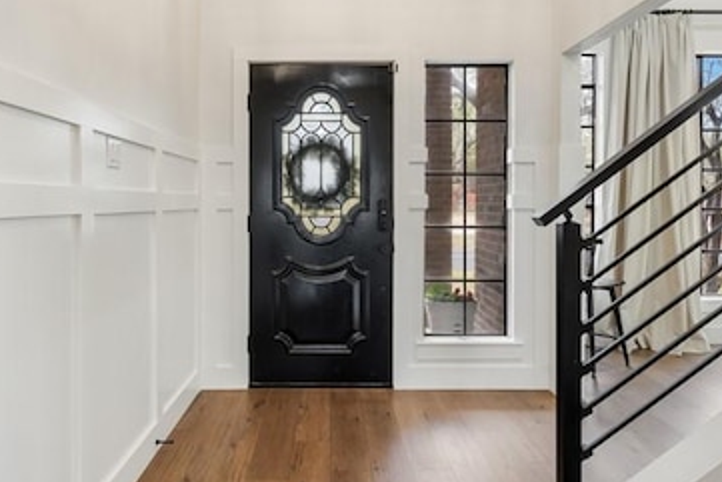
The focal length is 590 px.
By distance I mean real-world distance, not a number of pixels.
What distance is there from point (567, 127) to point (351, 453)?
2175 mm

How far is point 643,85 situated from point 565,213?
3636mm

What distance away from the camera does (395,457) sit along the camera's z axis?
106 inches

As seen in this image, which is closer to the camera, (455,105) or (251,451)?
(251,451)

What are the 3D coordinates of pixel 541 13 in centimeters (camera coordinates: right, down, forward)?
(108, -138, 355)

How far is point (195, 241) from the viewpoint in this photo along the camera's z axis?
3.41m

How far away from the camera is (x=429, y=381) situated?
365 cm

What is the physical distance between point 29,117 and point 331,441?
199 centimetres

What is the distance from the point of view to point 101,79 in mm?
1975

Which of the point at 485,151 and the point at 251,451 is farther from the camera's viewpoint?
the point at 485,151

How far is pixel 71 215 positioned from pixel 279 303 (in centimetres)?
200

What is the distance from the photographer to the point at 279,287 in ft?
11.9

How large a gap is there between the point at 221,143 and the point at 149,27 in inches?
43.5

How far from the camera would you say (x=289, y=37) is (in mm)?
3509

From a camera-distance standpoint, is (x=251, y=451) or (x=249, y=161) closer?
(x=251, y=451)

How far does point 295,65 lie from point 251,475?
229 cm

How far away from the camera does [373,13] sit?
3522mm

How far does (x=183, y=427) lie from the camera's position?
2996 millimetres

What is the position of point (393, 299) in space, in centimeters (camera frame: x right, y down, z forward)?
(19, 34, 364)

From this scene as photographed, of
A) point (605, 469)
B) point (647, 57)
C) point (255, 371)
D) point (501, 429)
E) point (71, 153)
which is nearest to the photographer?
point (71, 153)

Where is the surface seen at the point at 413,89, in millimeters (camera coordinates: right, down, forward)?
(309, -920, 3542)

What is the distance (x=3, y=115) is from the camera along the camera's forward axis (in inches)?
52.9

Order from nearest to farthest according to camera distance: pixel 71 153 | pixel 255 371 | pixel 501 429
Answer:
pixel 71 153 → pixel 501 429 → pixel 255 371
